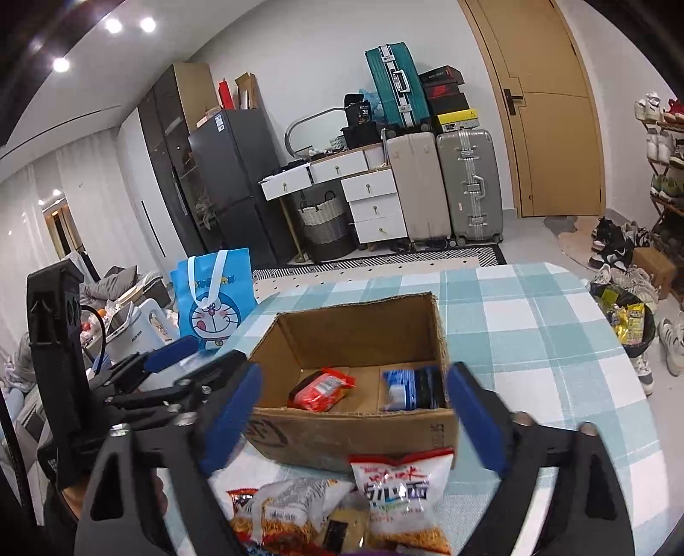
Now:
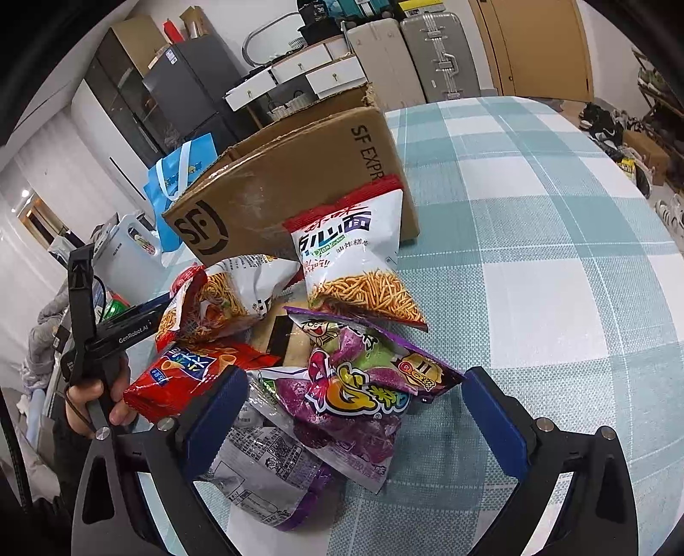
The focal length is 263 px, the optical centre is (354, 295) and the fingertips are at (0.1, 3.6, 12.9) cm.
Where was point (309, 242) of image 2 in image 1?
[376, 494]
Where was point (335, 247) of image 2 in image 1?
[399, 508]
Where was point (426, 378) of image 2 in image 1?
out of view
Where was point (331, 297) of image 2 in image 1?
[392, 541]
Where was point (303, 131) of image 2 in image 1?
[389, 417]
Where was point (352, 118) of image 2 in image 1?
[433, 418]
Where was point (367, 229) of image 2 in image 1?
[425, 497]
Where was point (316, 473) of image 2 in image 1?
out of view
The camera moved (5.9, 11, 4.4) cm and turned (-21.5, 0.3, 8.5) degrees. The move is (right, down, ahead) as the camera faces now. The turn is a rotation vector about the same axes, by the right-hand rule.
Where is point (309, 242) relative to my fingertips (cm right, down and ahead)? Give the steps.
Match in image 1: (376, 494)
Lens distortion: too large to triangulate
Estimated depth ~ 15.3 cm
Right of the camera = (x - centre x) * depth / focal length = (309 - 354) * 15.3 / 263 = -2.6 cm
Down from the camera = (y - centre y) * depth / focal length = (242 - 295) * 15.3 / 263 = -3.1 cm
Offset = (right, down, depth) - fingertips = (-2.6, -3.1, 15.3) - (0.1, 3.6, 12.9) = (-2.7, -6.7, 2.4) cm
If I closed now, would that point be between the fingertips? no
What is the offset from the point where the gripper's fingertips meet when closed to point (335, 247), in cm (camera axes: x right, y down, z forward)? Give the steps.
Match in image 1: (399, 508)
Lens distortion: too large to triangulate
Estimated depth ~ 13.9 cm
Right of the camera = (x - centre x) * depth / focal length = (335 - 354) * 13.9 / 263 = -1.0 cm
Down from the camera = (y - centre y) * depth / focal length = (247 - 295) * 13.9 / 263 = -2.5 cm
Offset = (right, down, depth) - fingertips = (-1.0, -2.5, 13.9) - (0.1, 3.6, 12.9) = (-1.1, -6.1, 1.0) cm
If I closed now, would that point be between the fingertips? no
